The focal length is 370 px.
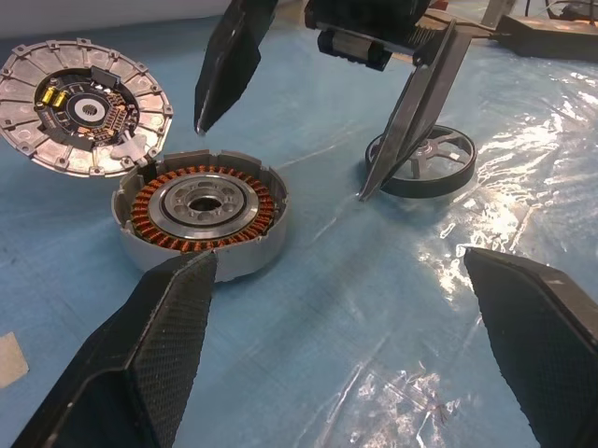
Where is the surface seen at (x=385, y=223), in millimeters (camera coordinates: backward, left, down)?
(-259, -59, -4)

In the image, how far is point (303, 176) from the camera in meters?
0.288

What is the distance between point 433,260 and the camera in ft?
0.768

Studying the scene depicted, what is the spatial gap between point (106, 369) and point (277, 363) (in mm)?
122

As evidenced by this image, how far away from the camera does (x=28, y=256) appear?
19.8cm

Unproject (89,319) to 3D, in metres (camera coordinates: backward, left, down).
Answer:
(-0.174, 0.102, 0.044)

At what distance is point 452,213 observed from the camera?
0.894 feet

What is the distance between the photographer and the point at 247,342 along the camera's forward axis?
176 mm

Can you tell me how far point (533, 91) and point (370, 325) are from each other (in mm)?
484

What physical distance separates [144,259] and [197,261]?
0.102 meters

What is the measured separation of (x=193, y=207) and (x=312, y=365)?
0.103 metres

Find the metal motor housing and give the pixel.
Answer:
(202,213)

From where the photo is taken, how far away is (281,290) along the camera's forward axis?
7.97 inches

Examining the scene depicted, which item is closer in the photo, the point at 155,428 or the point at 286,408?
the point at 155,428

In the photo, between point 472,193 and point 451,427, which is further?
point 472,193

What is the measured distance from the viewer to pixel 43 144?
18.4cm

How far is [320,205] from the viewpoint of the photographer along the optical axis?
0.264 m
